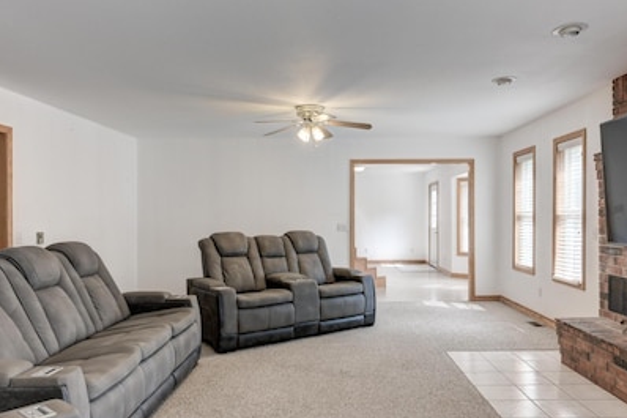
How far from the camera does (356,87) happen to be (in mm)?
4211

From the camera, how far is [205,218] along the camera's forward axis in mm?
6905

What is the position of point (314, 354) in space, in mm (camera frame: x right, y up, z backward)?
(14, -1319, -4280)

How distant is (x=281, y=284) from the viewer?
16.4 ft

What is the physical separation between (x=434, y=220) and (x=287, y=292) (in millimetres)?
7137

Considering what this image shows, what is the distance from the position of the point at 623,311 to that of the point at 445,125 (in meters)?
3.01

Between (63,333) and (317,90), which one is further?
(317,90)

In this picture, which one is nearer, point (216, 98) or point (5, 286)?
point (5, 286)

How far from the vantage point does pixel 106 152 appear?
612 centimetres

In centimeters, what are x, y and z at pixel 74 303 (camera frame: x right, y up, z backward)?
(-164, -66, -337)

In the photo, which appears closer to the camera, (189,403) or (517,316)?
(189,403)

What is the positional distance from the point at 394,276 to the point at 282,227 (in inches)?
144

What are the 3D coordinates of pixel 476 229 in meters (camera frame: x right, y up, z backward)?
(2.35, -0.30, -6.71)

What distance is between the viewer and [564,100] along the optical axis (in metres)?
4.60

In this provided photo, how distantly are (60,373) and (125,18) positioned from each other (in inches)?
76.4

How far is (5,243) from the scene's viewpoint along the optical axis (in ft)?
14.0

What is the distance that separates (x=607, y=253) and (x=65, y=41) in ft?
14.5

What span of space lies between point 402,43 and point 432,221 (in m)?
8.62

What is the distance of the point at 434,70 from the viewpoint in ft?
12.2

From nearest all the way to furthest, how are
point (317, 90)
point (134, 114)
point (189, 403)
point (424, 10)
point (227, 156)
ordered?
point (424, 10)
point (189, 403)
point (317, 90)
point (134, 114)
point (227, 156)

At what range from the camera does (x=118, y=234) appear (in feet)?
21.0

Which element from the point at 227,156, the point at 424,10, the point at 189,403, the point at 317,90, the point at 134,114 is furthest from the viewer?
the point at 227,156

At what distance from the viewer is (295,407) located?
3.05 m
